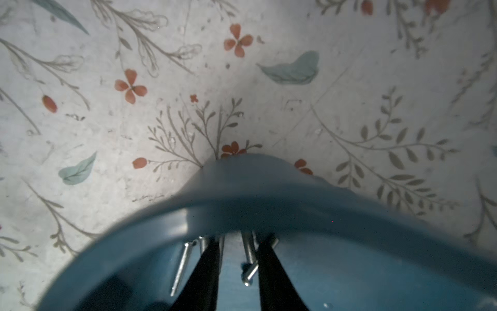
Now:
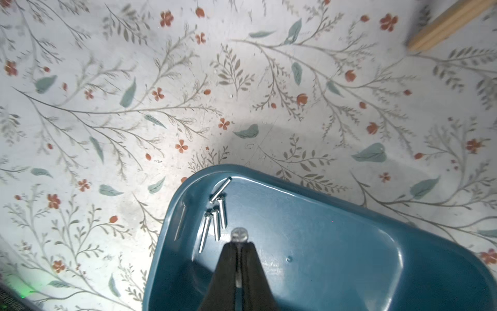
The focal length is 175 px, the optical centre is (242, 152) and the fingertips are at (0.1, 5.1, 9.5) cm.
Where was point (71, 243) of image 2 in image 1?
out of view
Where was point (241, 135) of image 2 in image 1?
[276, 77]
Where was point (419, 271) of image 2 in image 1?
out of view
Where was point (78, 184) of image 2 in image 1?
out of view
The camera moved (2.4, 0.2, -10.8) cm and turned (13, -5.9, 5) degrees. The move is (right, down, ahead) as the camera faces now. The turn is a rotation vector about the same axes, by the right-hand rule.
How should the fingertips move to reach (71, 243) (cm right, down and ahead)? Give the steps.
Same point in image 1: out of view, so can't triangulate
Depth by eye: about 21.8 cm
Right of the camera: about -21.4 cm
Down from the camera: about 10.6 cm
Offset = (right, down, depth) - fingertips = (-21.4, 10.6, 21.8) - (0.1, 5.1, 9.5) = (-21.5, 5.5, 12.3) cm
Would closing now pinch that exact spot? no
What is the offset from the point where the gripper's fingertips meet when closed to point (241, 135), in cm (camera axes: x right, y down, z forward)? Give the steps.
Same point in image 1: (276, 77)
Lens distortion: small
With the camera's turn undone = (276, 77) rotated by (-13, 5.9, -5) degrees = (287, 116)
Shift in x = 287 - 241 = 46 px
Pixels from centre = 287 - 242 = 45 px
Depth = (focal length * move right - pixels from centre * move ahead) / shift = (175 * 2.4 - 45 * (-10.8)) / 46 = (420 - (-486)) / 46 = 906 / 46 = 19.7 cm
Right of the camera = (x - centre x) * depth / focal length = (241 - 242) * 19.7 / 175 = -0.1 cm
Down from the camera = (y - centre y) * depth / focal length = (135 - 152) * 19.7 / 175 = -1.9 cm
Offset = (right, down, depth) - fingertips = (-0.1, -1.9, 19.7) - (0.1, 5.1, 9.5) = (-0.2, -7.0, 10.2) cm
Would closing now pinch that exact spot? no
